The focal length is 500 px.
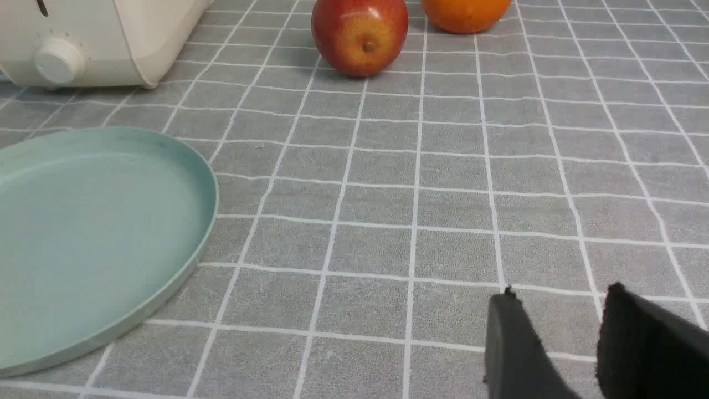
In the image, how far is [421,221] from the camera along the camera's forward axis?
0.304 meters

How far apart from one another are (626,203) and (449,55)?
8.76 inches

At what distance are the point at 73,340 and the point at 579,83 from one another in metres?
0.402

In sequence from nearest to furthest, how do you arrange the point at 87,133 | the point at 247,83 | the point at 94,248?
the point at 94,248, the point at 87,133, the point at 247,83

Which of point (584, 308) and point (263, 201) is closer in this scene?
point (584, 308)

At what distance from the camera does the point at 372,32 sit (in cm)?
39.1

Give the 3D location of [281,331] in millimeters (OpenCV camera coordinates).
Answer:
(-42, 61, 249)

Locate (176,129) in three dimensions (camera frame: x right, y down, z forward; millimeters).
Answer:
(-143, -60, 382)

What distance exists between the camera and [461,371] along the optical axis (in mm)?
231

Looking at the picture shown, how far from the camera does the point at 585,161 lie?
13.53 inches

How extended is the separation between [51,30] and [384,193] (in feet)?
0.876

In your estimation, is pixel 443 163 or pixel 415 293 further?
pixel 443 163

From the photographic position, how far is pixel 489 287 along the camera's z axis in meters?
0.266

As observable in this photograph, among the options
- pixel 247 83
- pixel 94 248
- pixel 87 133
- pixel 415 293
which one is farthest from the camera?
pixel 247 83

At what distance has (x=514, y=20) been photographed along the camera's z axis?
51.5 centimetres

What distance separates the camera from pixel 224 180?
0.337 m

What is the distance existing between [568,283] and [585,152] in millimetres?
123

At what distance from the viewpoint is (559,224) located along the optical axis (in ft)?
0.984

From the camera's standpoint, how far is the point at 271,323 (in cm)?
25.2

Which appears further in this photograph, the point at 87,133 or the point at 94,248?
the point at 87,133

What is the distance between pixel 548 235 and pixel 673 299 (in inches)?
2.73

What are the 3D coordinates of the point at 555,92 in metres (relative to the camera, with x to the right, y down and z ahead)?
(0.155, -0.094, 0.411)
